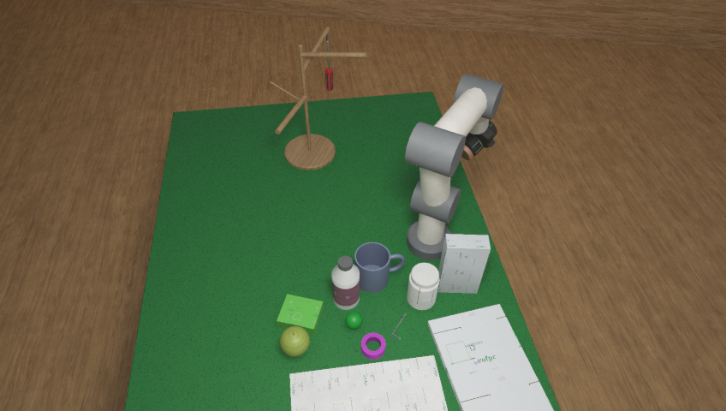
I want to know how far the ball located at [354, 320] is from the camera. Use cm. 107.8 centimetres
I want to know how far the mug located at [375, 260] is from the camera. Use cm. 120.0 centimetres
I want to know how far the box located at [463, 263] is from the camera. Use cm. 108.3 centimetres
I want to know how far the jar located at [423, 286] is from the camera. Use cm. 106.7 centimetres
